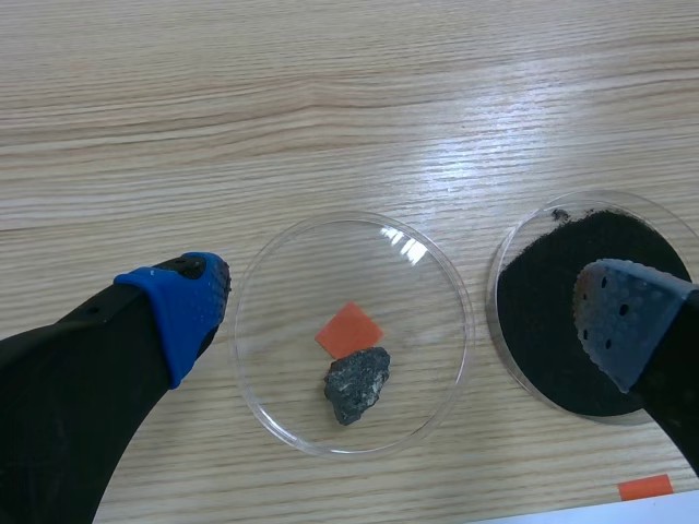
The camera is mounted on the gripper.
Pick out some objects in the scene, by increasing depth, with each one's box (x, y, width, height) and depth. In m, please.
- dark gray rock: [324, 347, 66, 79]; 0.151 m
- orange tape piece: [618, 475, 56, 26]; 0.164 m
- orange paper square: [315, 302, 68, 57]; 0.170 m
- black powder: [497, 211, 193, 206]; 0.171 m
- clear petri dish: [229, 212, 245, 246]; 0.173 m
- clear petri dish: [486, 191, 213, 234]; 0.180 m

